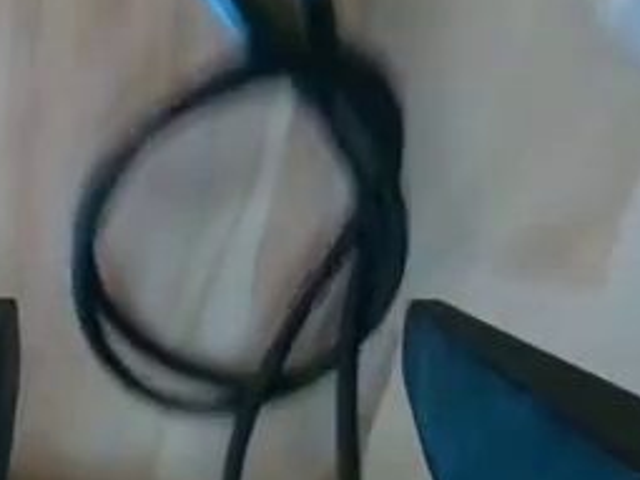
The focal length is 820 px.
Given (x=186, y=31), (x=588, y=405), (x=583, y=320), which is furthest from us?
(x=583, y=320)

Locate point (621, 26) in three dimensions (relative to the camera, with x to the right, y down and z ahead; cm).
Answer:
(6.9, -5.1, 20.9)

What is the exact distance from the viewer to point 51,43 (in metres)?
0.190

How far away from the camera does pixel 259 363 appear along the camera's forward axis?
9.22 inches

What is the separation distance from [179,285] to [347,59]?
0.075 metres

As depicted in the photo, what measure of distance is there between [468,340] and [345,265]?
5.00 inches

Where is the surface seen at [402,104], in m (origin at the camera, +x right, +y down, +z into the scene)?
(0.019, -0.034, 0.210)

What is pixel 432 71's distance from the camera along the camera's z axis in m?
0.207

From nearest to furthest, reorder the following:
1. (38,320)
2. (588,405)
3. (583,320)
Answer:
(588,405), (38,320), (583,320)

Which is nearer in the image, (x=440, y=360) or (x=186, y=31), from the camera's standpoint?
(x=440, y=360)

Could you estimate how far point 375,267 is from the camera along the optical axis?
0.221 m

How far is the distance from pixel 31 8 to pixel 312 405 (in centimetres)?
13.6

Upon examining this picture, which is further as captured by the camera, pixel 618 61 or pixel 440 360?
pixel 618 61

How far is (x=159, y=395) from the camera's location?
0.232 meters

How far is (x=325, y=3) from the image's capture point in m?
0.194

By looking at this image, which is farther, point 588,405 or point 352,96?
point 352,96

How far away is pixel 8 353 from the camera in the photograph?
9.4 cm

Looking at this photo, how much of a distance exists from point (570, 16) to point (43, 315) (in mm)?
155

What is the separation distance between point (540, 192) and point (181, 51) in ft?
0.324

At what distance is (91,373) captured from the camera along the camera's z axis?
230mm

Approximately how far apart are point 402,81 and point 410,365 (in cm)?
11.4

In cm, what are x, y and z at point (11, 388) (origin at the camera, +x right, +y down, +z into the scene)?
(-3.9, 1.9, 9.8)

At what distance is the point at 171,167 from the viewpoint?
0.681 feet
